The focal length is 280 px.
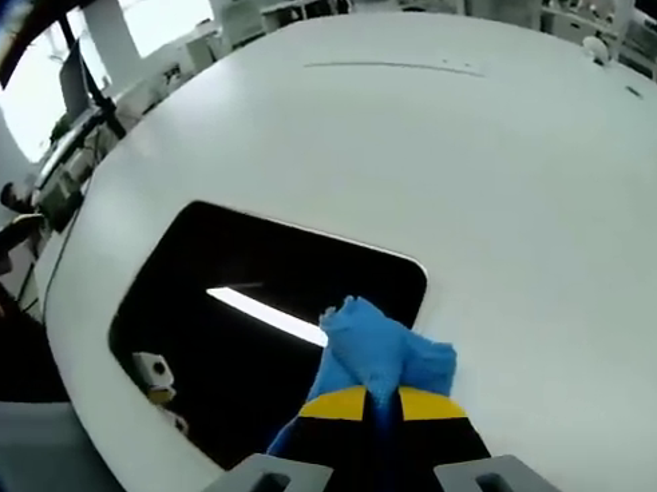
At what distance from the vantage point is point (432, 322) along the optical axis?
139 millimetres

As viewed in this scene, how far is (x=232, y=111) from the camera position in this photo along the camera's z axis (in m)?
0.369

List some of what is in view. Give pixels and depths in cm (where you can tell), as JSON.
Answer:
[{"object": "mirror", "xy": [260, 318]}, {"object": "blue cleaning cloth", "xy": [378, 352], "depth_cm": 11.3}, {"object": "desk", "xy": [525, 202], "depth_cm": 16.7}]

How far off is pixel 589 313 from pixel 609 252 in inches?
2.34

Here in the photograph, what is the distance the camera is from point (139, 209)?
0.288 m

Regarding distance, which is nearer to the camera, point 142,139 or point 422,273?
point 422,273

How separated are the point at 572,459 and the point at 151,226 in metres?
0.385

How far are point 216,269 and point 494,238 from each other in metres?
0.190

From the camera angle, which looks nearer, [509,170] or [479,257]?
[479,257]

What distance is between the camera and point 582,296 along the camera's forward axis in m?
0.119

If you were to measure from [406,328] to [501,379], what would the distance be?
0.059 metres

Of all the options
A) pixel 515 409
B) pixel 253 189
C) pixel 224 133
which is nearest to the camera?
pixel 515 409

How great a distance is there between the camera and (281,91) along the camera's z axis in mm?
366

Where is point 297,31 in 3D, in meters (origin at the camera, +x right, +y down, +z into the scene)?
(-0.125, -0.678, 0.703)

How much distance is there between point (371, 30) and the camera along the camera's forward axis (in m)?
0.538

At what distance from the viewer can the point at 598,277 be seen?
0.395 feet

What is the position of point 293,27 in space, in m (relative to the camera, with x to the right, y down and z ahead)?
(-0.158, -0.785, 0.790)

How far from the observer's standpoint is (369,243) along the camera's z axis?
178 mm
